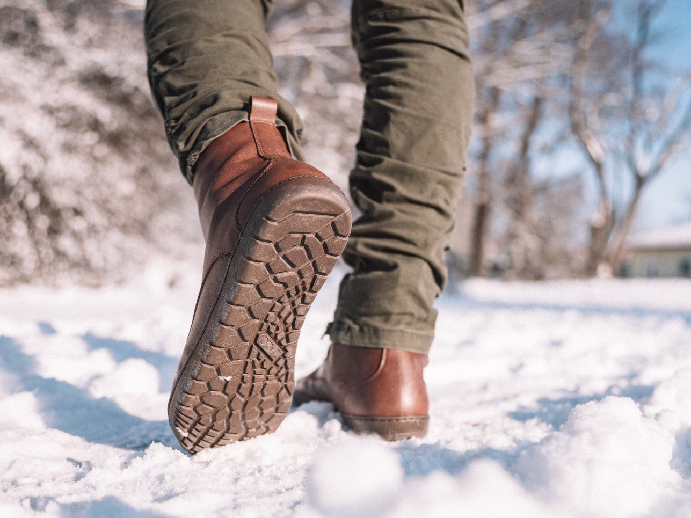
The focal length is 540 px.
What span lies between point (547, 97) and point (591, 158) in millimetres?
3208

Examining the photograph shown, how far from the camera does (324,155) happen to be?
616 centimetres

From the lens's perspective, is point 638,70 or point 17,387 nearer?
point 17,387

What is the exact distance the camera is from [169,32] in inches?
32.6

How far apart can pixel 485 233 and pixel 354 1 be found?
36.0 ft

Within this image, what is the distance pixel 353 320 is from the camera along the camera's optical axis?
0.92 metres

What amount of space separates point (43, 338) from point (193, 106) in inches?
38.4

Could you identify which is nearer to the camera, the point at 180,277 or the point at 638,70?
the point at 180,277

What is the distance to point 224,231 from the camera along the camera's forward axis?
0.70m

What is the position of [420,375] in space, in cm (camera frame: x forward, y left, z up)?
(91, -13, -20)

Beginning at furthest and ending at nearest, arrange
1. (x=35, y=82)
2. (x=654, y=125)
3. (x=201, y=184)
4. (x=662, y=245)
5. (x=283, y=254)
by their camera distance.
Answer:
(x=662, y=245), (x=654, y=125), (x=35, y=82), (x=201, y=184), (x=283, y=254)

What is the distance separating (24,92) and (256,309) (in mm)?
5027

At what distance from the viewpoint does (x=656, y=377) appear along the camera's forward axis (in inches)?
48.5

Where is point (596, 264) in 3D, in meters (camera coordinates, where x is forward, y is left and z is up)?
(9.61, -4.53, -0.10)

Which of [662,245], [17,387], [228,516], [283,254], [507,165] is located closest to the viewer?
[228,516]

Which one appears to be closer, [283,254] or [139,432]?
[283,254]

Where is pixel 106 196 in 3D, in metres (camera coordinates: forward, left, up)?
(5.09, 2.25, 0.59)

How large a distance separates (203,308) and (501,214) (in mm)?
10306

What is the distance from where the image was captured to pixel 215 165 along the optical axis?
0.77 meters

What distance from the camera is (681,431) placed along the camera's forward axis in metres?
0.73

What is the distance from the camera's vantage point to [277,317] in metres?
0.70

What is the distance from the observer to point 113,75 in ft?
16.3

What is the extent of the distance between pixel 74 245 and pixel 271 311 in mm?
4879
